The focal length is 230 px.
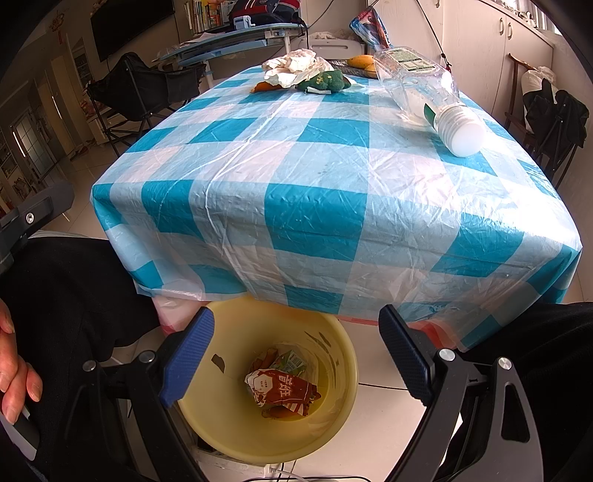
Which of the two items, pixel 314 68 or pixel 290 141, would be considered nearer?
pixel 290 141

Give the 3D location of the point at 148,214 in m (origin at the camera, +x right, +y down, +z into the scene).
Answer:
(-0.122, -0.029, 0.158)

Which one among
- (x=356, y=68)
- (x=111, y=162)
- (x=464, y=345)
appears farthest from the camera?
(x=111, y=162)

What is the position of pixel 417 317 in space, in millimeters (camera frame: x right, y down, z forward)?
(122, 69, 201)

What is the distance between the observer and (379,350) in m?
0.43

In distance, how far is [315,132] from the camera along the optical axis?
166 millimetres

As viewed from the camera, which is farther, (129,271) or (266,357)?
(266,357)

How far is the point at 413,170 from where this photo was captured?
125mm

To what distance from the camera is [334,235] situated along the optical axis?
129 millimetres

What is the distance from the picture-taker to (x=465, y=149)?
12.8cm

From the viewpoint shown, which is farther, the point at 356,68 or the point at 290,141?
the point at 356,68

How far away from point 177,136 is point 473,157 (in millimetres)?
288

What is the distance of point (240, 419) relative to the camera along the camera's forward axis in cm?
27.9

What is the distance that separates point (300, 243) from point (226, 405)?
1.009 feet

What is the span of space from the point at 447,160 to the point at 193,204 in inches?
7.23

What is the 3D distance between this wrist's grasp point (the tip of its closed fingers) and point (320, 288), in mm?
60

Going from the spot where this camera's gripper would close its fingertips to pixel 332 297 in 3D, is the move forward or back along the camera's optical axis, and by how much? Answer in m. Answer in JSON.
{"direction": "forward", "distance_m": 0.068}

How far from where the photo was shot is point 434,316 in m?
0.19

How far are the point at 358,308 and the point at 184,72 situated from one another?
119.9 centimetres

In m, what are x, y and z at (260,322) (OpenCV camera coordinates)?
(-0.058, 0.118, 0.351)

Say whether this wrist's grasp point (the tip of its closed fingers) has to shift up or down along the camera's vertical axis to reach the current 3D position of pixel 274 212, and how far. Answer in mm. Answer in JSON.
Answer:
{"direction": "up", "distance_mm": 57}

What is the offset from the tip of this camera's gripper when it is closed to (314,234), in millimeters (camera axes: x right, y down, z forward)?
(9, -45, 3)

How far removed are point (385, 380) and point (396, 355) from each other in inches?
16.02

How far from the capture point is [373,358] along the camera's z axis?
1.392 ft

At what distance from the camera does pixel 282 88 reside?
0.27 metres

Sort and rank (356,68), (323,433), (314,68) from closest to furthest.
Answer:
1. (323,433)
2. (314,68)
3. (356,68)

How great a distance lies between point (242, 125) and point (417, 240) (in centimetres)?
18.0
